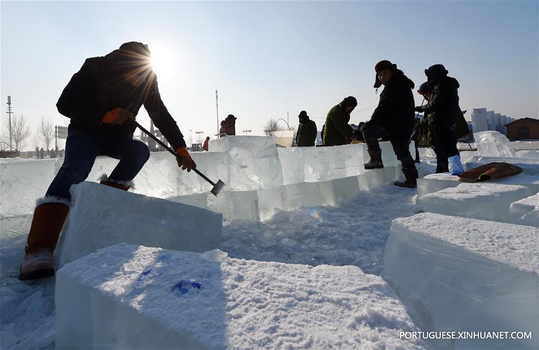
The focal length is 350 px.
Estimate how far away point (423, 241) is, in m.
1.516
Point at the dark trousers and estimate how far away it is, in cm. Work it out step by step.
Location: (87, 155)
Edges: (50, 183), (146, 145)
Size in pixels = √((146 − 50)² + (183 − 145)²) = 103 px
Physical size ≈ 63.6 cm
Depth = focal length × physical size / size in pixels = 350 × 63.6 / 103 = 216.1 cm
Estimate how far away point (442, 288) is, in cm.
137.7
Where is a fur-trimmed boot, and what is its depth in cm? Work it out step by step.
Location: (43, 239)
Edges: (32, 279), (55, 198)
Size in pixels = √((55 − 32)² + (279 − 198)²) = 84 px
Physical size ≈ 42.4 cm
Depth = focal length × physical size / size in pixels = 350 × 42.4 / 84 = 176.7 cm
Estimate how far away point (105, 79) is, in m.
2.215
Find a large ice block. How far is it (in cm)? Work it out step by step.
Location: (132, 222)
Edges: (66, 221), (221, 226)
Size in pixels = √((221 − 66)² + (226 − 221)²) = 155 px
Physical size ≈ 83.7 cm
Depth = focal length × physical size / size in pixels = 350 × 83.7 / 155 = 189.0 cm
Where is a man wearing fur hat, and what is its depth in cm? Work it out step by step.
Location: (99, 134)
Edges: (26, 278), (148, 48)
Size in pixels = √((148 − 26)² + (278 − 48)²) = 260 px
Physical size ≈ 165.9 cm
Depth = focal length × physical size / size in pixels = 350 × 165.9 / 260 = 223.3 cm
